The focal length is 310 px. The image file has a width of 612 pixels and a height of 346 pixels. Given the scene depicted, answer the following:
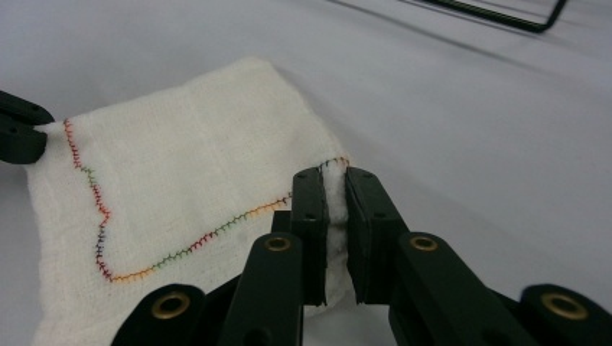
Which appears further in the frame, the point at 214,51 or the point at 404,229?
the point at 214,51

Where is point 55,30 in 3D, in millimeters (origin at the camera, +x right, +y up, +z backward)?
(-223, 127, -278)

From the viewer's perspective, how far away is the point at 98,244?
4.83 inches

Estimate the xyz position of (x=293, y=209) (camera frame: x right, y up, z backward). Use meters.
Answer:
(-0.003, -0.009, -0.078)

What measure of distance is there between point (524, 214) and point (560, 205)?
0.045 feet

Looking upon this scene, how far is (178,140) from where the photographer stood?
0.16 m

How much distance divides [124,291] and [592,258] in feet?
0.52

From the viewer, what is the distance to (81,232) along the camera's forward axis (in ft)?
0.42

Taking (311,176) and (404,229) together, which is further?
(311,176)

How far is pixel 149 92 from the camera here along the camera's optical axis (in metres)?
0.20

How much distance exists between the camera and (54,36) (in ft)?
0.89

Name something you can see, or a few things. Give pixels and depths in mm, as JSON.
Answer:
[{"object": "cloth", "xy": [179, 179], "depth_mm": 140}]

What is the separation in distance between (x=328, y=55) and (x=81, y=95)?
0.17 m

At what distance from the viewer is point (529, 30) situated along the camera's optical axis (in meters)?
0.17

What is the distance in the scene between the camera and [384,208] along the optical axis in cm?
7.8

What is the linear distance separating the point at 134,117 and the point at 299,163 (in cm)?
10.4

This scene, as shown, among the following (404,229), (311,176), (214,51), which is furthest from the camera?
(214,51)

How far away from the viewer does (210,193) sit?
130 millimetres
